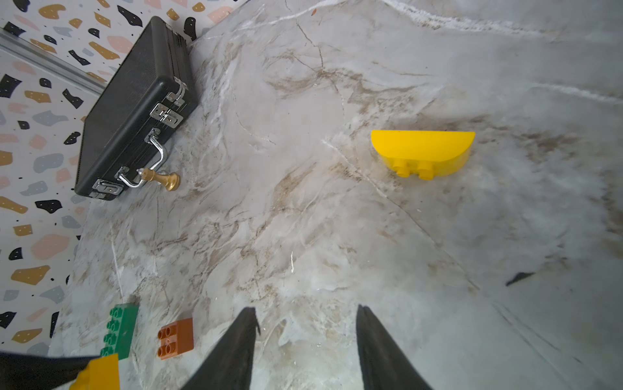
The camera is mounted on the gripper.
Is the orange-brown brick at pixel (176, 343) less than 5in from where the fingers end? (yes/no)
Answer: No.
